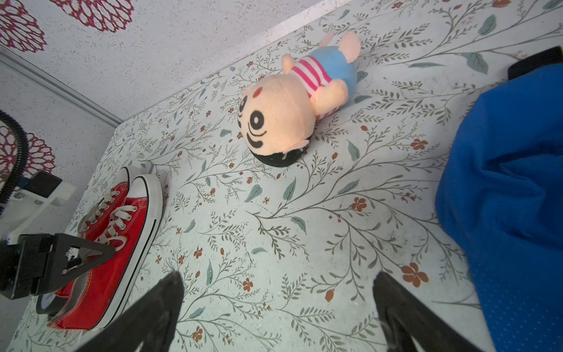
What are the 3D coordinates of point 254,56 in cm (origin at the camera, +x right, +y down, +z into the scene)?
(-6.0, -26.1, 47.8)

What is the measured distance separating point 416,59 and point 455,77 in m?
0.055

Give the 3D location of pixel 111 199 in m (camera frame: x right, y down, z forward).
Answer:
(-0.345, 0.053, 0.404)

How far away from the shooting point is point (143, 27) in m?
0.497

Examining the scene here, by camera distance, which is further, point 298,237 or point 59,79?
point 59,79

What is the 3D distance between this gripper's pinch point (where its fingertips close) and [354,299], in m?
0.136

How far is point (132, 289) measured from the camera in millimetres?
340

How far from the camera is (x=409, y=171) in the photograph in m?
0.215

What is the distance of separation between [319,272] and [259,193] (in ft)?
0.431

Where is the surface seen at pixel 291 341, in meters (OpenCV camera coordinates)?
(0.013, 0.161, 0.200)

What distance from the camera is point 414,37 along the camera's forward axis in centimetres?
28.2

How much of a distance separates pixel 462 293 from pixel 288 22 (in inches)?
21.30

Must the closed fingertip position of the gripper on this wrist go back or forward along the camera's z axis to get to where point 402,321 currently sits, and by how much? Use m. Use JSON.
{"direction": "back", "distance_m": 0.019}

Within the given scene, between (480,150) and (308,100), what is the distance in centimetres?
16.2

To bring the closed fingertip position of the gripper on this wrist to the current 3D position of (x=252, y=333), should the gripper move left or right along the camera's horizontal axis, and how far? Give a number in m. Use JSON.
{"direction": "left", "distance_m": 0.031}

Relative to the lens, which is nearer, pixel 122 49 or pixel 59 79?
pixel 122 49

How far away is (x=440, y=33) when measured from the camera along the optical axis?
0.266 metres

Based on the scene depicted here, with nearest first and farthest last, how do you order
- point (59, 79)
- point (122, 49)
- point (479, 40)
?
point (479, 40) → point (122, 49) → point (59, 79)

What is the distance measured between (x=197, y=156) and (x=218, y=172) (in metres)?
0.083

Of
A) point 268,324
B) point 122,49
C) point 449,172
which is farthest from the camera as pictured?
point 122,49

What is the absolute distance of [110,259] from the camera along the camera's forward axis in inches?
12.36

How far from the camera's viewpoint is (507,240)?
0.427 ft

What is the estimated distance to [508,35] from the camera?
0.225 meters

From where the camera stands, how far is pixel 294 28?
0.454 m

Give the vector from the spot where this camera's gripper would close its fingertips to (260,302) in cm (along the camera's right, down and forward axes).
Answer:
(-2.3, 9.2, 13.5)

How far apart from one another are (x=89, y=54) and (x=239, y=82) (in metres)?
0.470

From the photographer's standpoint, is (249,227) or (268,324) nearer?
(268,324)
